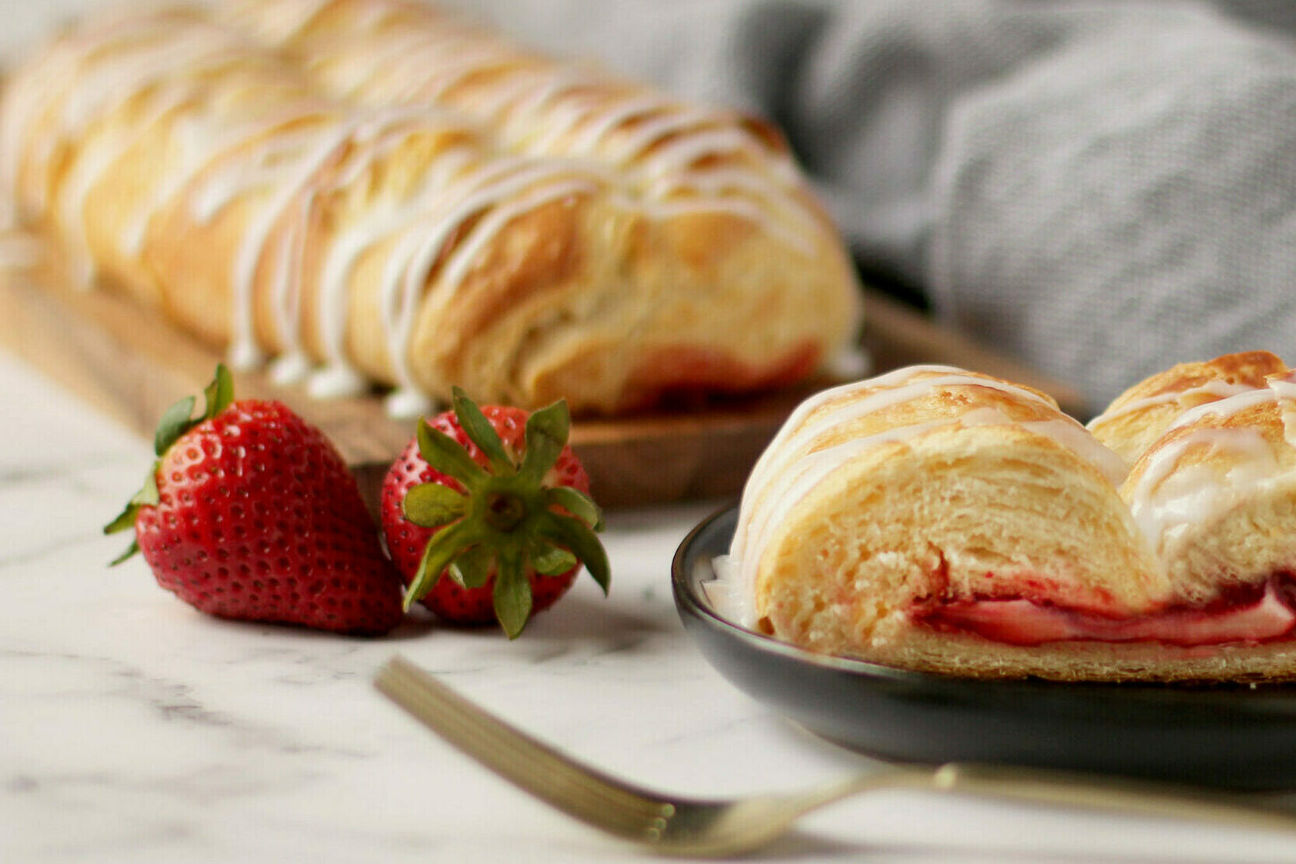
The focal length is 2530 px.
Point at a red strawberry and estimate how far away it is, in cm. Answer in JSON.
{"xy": [258, 520], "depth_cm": 41.3}
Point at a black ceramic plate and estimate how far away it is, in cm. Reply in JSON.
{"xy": [1156, 709], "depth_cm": 34.3}
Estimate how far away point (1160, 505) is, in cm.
36.3
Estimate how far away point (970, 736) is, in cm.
35.1
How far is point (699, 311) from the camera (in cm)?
53.2
